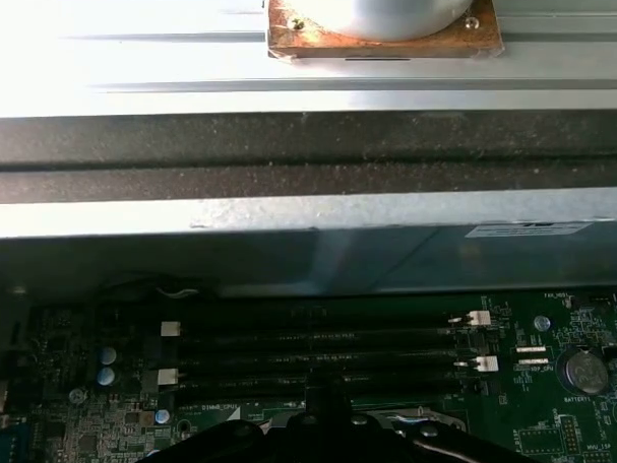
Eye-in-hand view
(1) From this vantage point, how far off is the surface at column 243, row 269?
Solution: roughly 15.9 cm
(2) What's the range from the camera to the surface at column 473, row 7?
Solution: roughly 27.5 cm
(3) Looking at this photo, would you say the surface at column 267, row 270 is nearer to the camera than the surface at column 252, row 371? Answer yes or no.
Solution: yes
